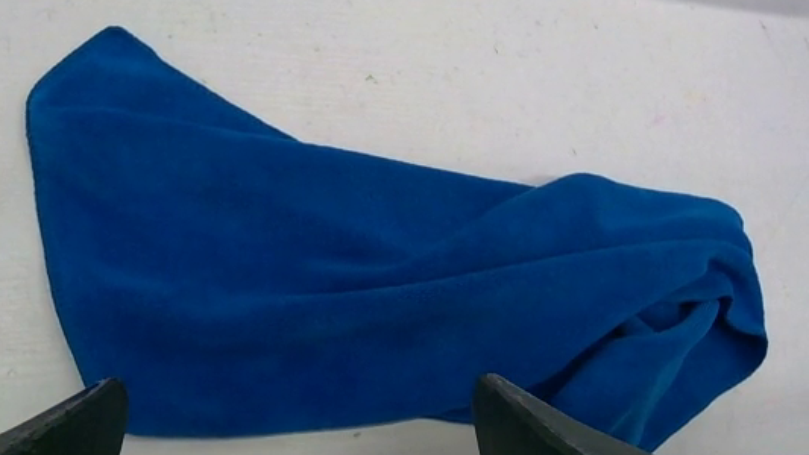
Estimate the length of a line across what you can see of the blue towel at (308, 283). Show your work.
Actual size ~ 37.3 cm
Endpoints: (37, 205), (711, 400)
Apparent size = sqrt((711 - 37)**2 + (400 - 205)**2) = 702 px
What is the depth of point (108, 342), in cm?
25.1
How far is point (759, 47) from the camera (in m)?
0.419
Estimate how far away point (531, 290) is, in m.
0.282
